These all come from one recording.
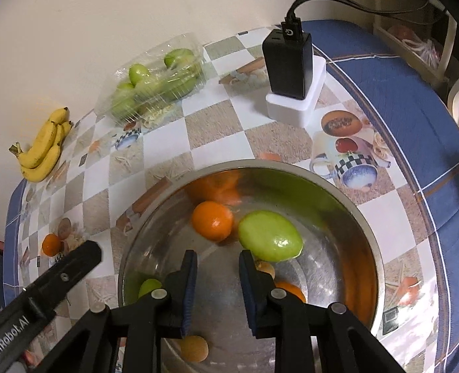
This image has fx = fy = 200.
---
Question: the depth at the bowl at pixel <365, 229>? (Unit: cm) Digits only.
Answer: 12.6

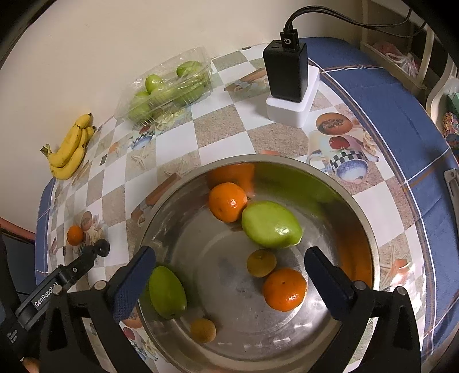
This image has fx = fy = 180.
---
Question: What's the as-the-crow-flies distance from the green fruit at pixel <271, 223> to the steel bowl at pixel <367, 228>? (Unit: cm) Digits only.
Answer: 8.3

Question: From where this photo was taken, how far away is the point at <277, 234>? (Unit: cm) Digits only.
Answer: 13.1

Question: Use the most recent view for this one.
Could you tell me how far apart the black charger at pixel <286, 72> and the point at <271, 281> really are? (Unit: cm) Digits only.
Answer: 19.3

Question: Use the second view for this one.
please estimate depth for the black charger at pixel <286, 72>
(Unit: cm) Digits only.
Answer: 13.5

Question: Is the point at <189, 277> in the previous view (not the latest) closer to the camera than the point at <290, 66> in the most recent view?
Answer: yes

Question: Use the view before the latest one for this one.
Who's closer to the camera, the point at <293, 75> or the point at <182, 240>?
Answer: point at <293, 75>

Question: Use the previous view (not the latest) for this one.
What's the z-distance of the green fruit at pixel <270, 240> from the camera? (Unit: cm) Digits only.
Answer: 14.2

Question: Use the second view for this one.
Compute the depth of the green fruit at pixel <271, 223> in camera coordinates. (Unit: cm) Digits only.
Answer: 13.4

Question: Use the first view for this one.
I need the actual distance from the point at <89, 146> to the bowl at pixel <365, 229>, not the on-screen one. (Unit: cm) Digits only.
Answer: 43.0

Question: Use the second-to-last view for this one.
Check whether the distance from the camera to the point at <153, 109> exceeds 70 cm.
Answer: no

